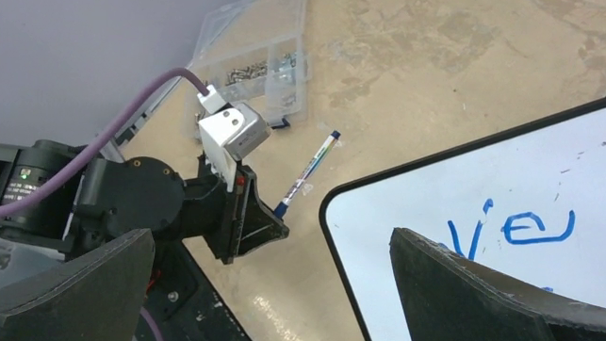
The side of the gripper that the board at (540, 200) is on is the right.
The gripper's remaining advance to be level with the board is 3 in.
